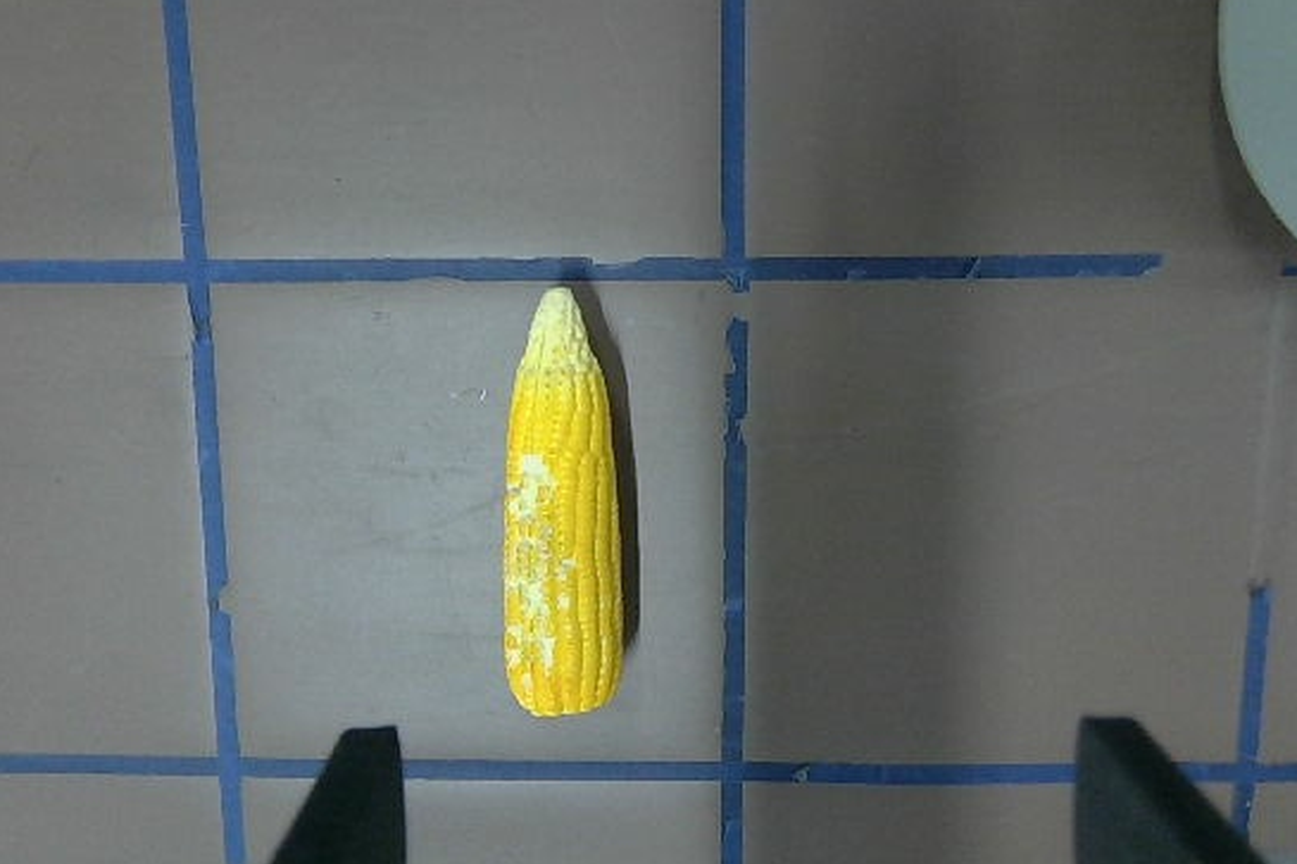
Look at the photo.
A grasp on the corn requires a jaw opening of about 4.7 cm.
From the viewpoint of this photo, the corn is 45.6 cm away.
Along its longest axis, the corn measures 18.0 cm.
